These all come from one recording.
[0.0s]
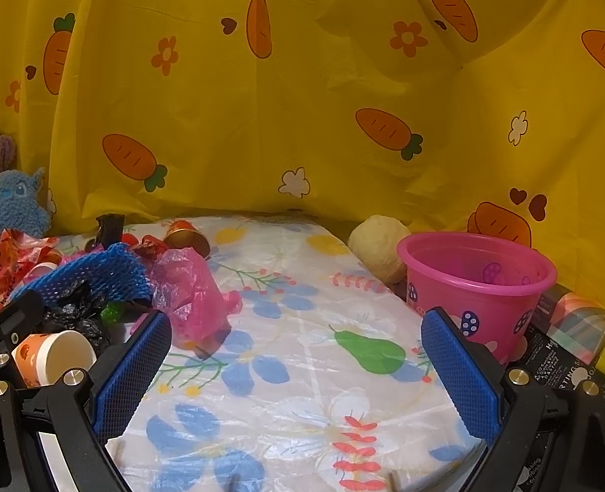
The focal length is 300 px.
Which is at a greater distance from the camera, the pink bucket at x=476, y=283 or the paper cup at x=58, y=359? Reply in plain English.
The pink bucket is deeper.
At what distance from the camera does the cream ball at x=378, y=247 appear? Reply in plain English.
56.3 centimetres from the camera.
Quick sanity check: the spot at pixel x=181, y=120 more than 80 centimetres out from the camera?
Nope.
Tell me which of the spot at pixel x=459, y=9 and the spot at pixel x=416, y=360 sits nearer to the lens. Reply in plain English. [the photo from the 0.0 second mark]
The spot at pixel x=416, y=360, I think.
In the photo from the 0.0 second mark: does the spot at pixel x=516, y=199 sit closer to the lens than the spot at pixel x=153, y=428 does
Nope.
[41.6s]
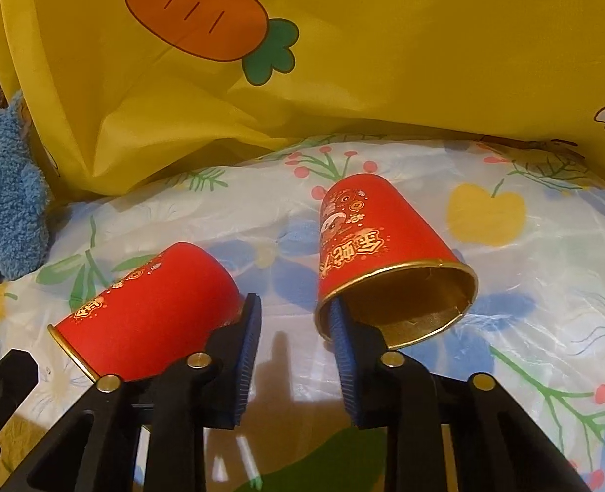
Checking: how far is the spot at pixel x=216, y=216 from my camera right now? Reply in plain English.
Roughly 22.4 centimetres.
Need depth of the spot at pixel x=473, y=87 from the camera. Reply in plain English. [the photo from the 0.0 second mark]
53.8 centimetres, roughly.
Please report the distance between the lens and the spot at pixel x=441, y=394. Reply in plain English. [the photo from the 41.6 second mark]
Depth: 7.3 centimetres.
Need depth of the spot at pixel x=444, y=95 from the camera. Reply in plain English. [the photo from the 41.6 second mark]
Its depth is about 18.9 centimetres.
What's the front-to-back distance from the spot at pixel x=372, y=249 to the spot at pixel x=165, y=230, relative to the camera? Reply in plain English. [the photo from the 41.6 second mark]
Depth difference is 9.9 centimetres.
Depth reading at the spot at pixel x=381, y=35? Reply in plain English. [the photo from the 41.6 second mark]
The camera is 16.9 centimetres from the spot at pixel x=381, y=35.
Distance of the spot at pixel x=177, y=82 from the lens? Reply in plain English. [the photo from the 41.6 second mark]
Maybe 23.3 centimetres.
